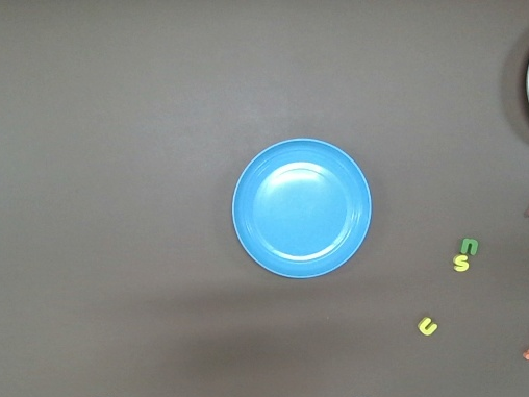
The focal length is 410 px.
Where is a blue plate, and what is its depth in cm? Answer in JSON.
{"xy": [302, 208], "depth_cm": 59.1}
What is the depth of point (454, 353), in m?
0.63
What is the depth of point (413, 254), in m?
0.61
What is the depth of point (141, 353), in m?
0.63
